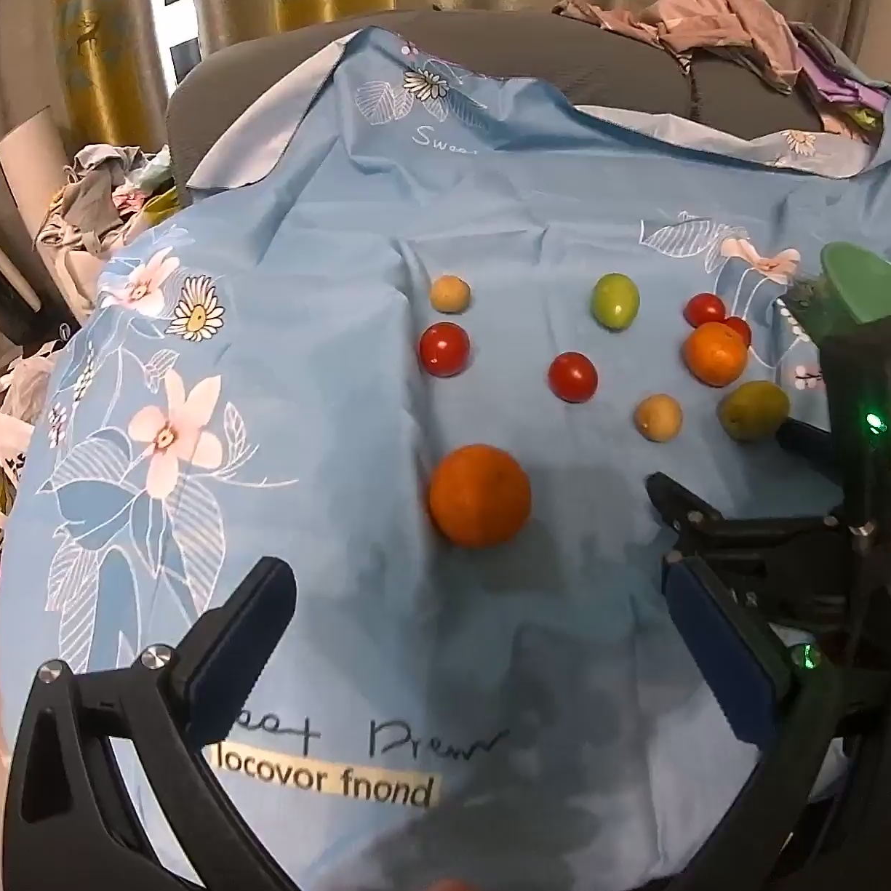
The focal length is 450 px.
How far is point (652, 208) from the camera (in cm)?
40.0
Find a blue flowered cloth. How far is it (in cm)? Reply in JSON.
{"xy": [507, 718], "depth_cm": 13.6}
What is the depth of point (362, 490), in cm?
21.2
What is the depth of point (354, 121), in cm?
41.0
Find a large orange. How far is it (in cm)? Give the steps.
Location: (478, 489)
Endpoints: (428, 496), (531, 496)
Apparent size = 531 - 428 = 103 px
True size ≈ 4.4 cm
Distance = focal length · true size / apparent size = 450 · 4.4 / 103 = 19.2 cm
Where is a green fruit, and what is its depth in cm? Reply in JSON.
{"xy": [616, 295], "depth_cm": 27.5}
